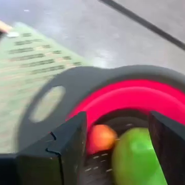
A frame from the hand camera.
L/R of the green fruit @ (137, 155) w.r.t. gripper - Right
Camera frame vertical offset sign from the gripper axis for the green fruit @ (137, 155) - Down
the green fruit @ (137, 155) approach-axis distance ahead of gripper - 0.023 metres
